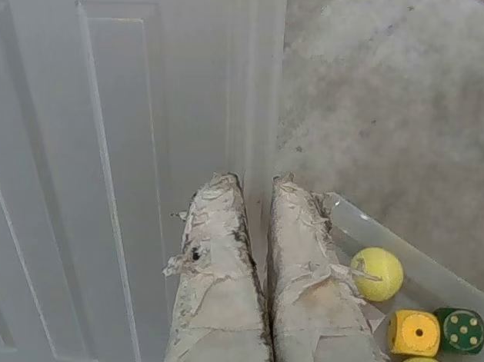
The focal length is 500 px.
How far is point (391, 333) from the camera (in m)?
0.597
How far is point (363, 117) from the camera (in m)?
0.715
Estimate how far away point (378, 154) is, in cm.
69.6
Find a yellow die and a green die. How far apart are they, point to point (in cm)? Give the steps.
Yellow die: at (413, 327), depth ≈ 57.5 cm
Green die: at (461, 323), depth ≈ 57.2 cm
Offset in the image plane ≈ 5.5 cm
Depth offset = 57.5 − 57.2 = 0.3 cm
Distance = √(offset in the image plane² + depth offset²) = √(5.5² + 0.3²) = 5.5 cm
